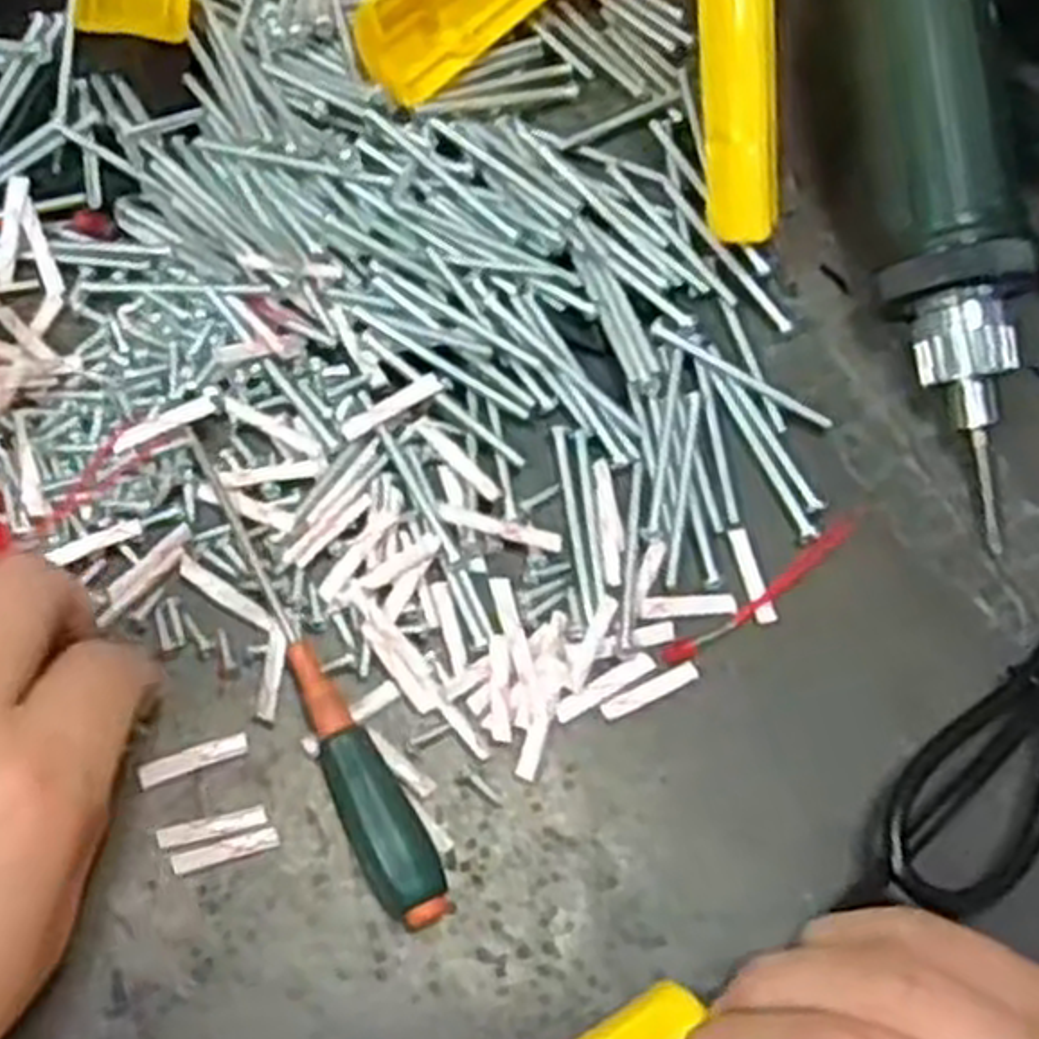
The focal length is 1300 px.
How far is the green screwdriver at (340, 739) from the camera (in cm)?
33.5
